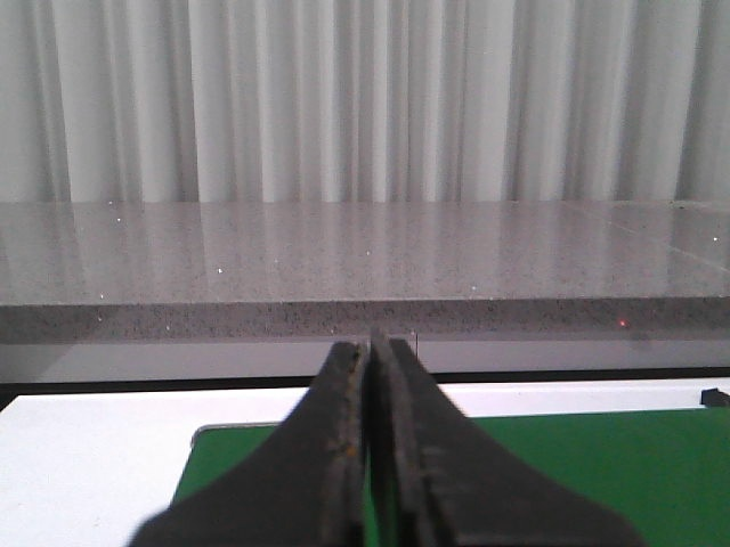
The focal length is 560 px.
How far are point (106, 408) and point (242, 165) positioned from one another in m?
0.690

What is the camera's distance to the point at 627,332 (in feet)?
1.956

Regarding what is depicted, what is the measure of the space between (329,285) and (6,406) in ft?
1.159

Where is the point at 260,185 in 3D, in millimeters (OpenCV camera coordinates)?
(-220, -132, 1170)

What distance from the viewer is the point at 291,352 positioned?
23.45 inches

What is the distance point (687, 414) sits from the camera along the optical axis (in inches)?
16.01

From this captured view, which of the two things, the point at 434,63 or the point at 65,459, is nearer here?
the point at 65,459

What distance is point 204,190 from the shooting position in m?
1.153

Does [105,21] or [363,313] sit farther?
[105,21]

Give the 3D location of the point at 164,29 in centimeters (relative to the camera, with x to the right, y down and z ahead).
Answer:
(-39.2, -42.7, 109.8)

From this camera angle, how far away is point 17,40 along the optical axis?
1068mm

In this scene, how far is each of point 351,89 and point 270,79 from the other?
0.527 ft

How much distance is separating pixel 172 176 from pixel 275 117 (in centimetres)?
25.1

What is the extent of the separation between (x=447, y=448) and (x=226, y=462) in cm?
31.3

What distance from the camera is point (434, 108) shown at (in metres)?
1.109

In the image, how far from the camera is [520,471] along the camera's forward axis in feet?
0.227

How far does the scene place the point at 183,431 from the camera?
517 millimetres

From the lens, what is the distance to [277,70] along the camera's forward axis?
1.099m

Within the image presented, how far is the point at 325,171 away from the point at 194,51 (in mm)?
336

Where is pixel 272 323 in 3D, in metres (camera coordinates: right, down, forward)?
(-0.097, 0.077, 0.579)

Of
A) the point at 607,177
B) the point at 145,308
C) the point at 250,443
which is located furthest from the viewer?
the point at 607,177

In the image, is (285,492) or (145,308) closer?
(285,492)

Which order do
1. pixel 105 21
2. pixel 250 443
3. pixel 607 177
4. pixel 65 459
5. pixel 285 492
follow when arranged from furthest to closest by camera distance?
pixel 607 177 > pixel 105 21 > pixel 65 459 > pixel 250 443 > pixel 285 492
